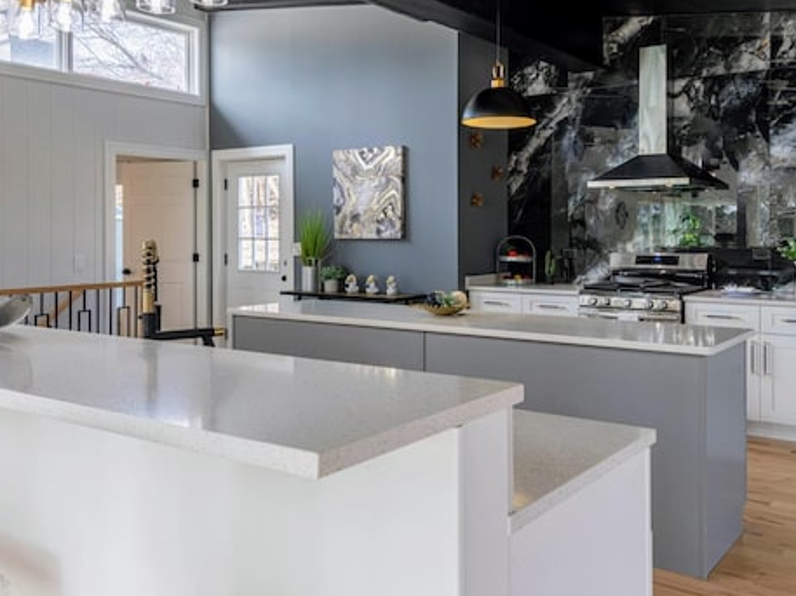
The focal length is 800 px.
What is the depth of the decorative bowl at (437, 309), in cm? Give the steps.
Endpoints: (407, 305), (465, 311)
Real size ≈ 27.6 cm
Apparent size = √((465 − 407)² + (311 − 305)²) = 58 px
Depth = focal length × real size ÷ apparent size = 800 × 27.6 ÷ 58 = 380.7 cm
